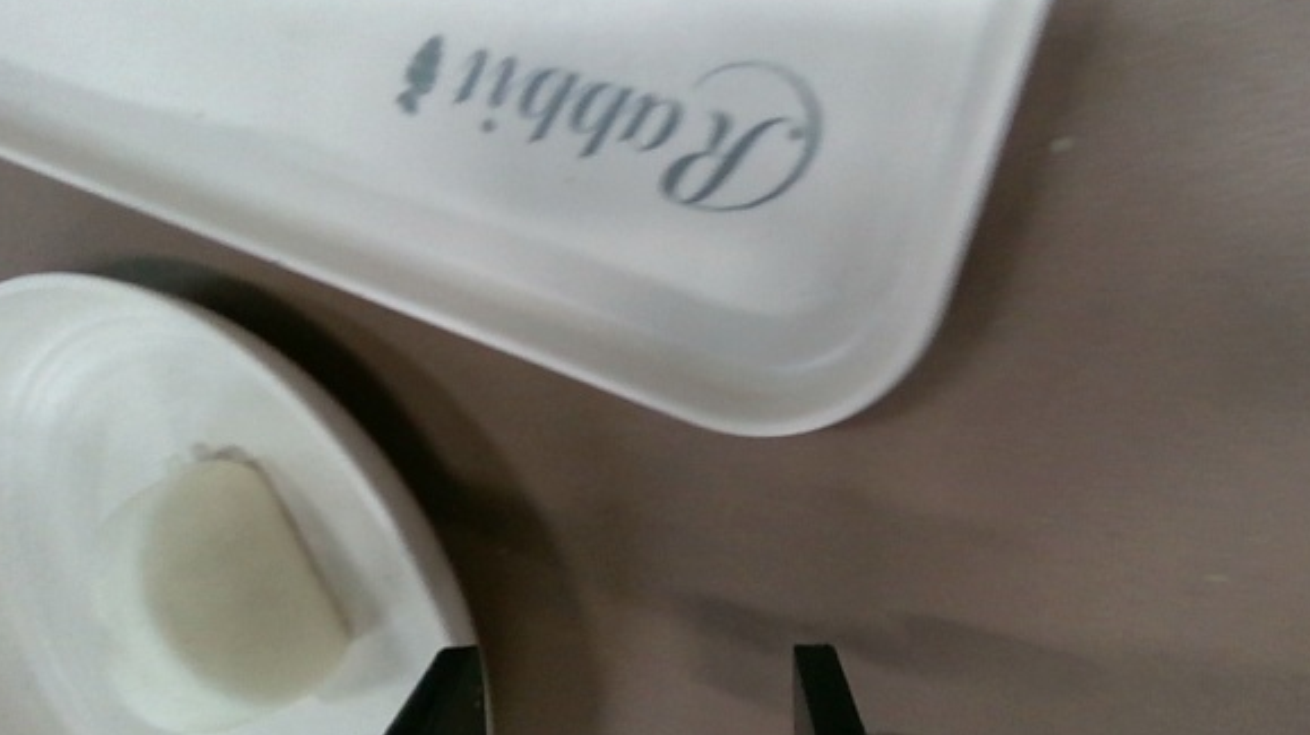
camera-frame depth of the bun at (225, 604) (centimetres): 21.3
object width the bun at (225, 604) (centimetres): 5.6
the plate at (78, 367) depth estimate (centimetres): 22.8
